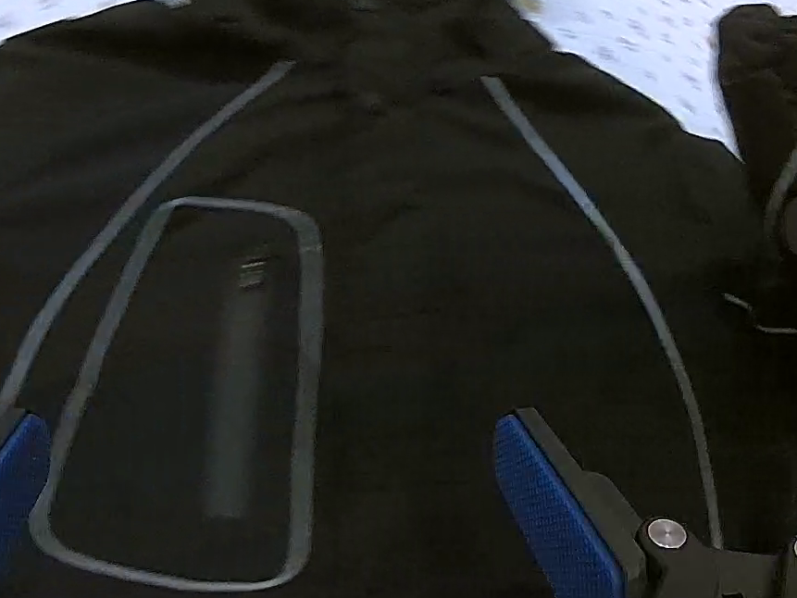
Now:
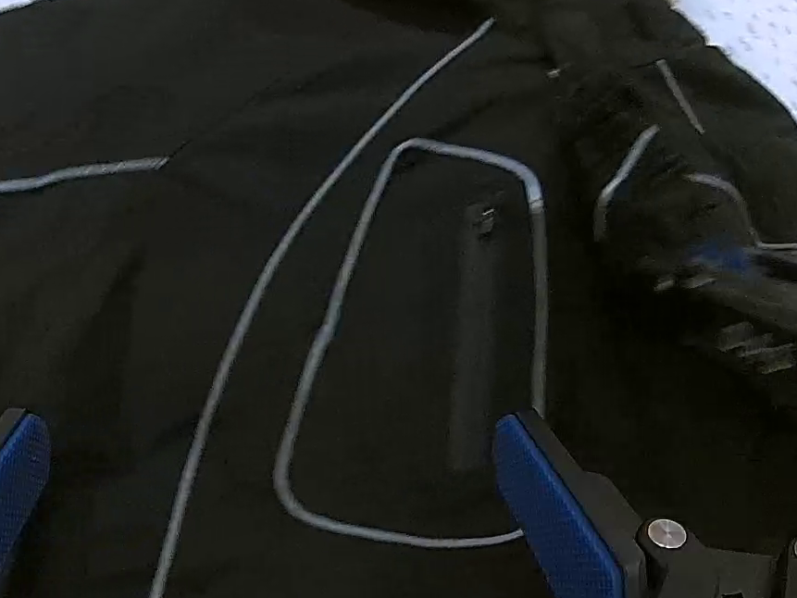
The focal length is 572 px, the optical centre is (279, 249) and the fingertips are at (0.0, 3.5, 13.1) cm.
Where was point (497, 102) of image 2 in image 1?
[282, 147]
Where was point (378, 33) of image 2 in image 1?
[163, 92]
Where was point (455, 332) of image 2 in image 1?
[211, 385]
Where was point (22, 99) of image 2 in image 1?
out of view
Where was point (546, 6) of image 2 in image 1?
[351, 38]
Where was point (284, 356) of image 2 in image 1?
[47, 410]
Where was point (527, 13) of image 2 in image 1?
[330, 48]
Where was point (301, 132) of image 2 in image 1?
[78, 200]
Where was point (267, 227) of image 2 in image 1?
[34, 293]
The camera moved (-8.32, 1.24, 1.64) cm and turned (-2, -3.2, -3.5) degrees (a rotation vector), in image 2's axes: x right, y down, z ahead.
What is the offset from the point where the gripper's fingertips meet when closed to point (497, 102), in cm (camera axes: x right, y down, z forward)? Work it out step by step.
Same point in image 1: (282, 147)
Lens distortion: too large to triangulate
Depth ≈ 24.9 cm
Right of the camera ≈ 10.3 cm
Down from the camera ≈ -6.9 cm
Offset = (right, down, depth) - fingertips = (10.3, -6.9, 24.9) - (0.0, 3.5, 13.1) = (10.3, -10.4, 11.8) cm
Is that point where the fingertips would close? no
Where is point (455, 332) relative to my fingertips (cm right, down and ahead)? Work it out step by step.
Same point in image 1: (211, 385)
Lens distortion: small
With the camera's turn undone = (211, 385) rotated by (2, 3.2, 3.5) degrees = (236, 360)
Shift in x = 236 - 455 = -219 px
Pixels from centre = 236 - 279 = -43 px
Depth = (focal length · move right - pixels from centre · move ahead) / shift = (572 · (-8.32) - (-43) · 1.64) / (-219) = (-4759.04 - (-70.52)) / (-219) = -4688.52 / (-219) = 21.4 cm
Right of the camera ≈ 6.9 cm
Down from the camera ≈ 3.2 cm
Offset = (right, down, depth) - fingertips = (6.9, 3.2, 21.4) - (0.0, 3.5, 13.1) = (6.9, -0.3, 8.3) cm
Is that point where the fingertips would close? no
